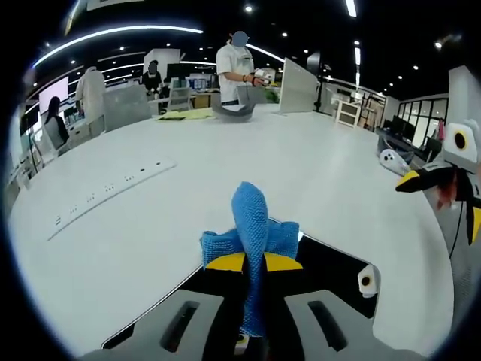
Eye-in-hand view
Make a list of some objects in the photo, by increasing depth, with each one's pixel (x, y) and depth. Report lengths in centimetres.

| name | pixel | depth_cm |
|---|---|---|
| yellow-green cloth | [204, 113] | 73.2 |
| computer monitor | [180, 71] | 312.8 |

